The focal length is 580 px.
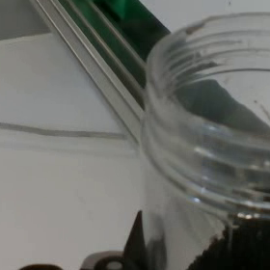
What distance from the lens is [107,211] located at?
64.1cm

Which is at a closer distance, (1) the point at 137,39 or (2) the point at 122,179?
(2) the point at 122,179

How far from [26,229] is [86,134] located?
0.164m

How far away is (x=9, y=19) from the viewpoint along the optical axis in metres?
0.916

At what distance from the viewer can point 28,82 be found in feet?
2.623

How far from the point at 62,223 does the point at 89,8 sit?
35.1 cm

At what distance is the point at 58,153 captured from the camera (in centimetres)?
70.1

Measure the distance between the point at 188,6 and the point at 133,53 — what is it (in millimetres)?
239

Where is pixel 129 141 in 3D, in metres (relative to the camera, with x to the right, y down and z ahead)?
(-0.007, 0.008, 0.723)

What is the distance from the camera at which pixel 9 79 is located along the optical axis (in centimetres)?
79.8

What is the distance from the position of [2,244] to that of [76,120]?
0.705 ft

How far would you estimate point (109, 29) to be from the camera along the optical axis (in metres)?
0.791

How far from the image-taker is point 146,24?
0.876 metres

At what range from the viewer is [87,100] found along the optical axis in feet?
2.565

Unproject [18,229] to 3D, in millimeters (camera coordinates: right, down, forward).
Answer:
(-121, 99, 609)

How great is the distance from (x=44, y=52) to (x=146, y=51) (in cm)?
17.3

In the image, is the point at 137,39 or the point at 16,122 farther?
the point at 137,39

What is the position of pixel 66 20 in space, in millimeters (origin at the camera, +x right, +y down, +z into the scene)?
(-98, -162, 824)

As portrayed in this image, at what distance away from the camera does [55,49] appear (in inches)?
34.14

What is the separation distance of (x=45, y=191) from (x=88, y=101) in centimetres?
17.1
